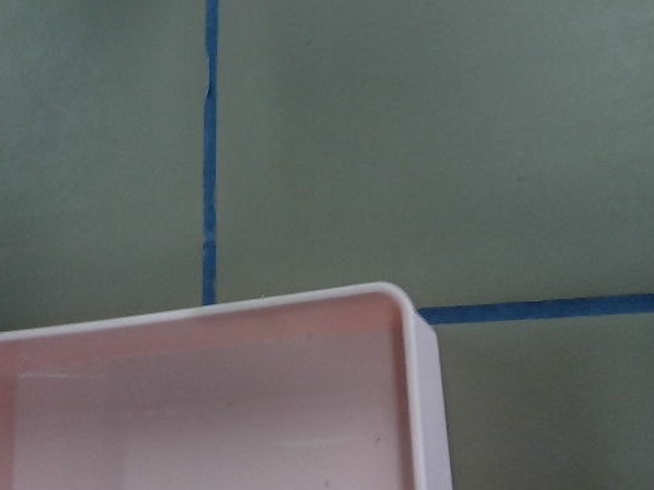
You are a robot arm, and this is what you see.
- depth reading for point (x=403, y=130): 0.372 meters
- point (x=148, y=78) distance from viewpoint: 0.450 meters
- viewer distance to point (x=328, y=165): 0.386 meters
